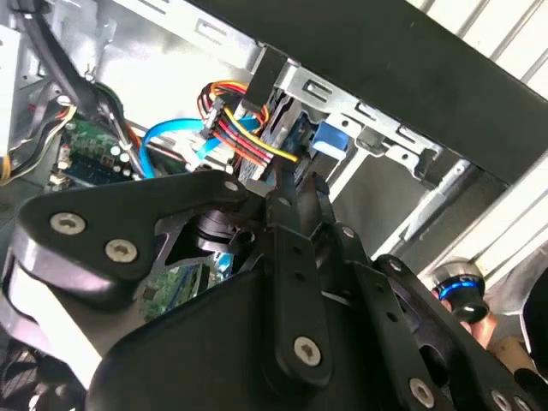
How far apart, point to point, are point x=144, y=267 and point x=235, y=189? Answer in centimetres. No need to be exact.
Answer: 5 cm.
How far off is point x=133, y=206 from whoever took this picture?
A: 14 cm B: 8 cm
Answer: B: 8 cm
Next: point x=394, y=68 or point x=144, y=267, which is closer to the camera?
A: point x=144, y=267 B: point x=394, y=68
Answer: A: point x=144, y=267
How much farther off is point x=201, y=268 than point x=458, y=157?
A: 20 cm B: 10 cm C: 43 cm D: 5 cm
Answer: A: 20 cm
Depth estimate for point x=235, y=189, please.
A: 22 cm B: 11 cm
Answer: B: 11 cm
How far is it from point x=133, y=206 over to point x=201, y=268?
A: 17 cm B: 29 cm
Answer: B: 29 cm
